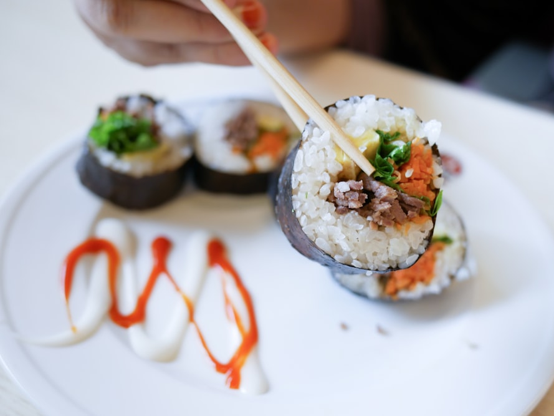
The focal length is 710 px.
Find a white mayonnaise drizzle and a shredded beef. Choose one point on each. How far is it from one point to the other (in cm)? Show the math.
White mayonnaise drizzle: pixel (131, 295), depth ~ 25.1 cm
Shredded beef: pixel (375, 201), depth ~ 21.2 cm
Difference in the image plane ~ 8.9 cm
Depth difference = 25.1 - 21.2 = 3.9 cm
Straight-line distance = sqrt(difference in the image plane**2 + depth difference**2) = sqrt(8.9**2 + 3.9**2) = 9.7 cm
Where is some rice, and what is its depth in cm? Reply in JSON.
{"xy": [326, 173], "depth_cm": 21.4}
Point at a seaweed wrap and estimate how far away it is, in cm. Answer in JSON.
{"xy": [359, 199], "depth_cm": 21.0}
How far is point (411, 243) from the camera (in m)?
0.215
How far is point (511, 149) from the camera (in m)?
0.322
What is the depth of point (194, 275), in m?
0.261
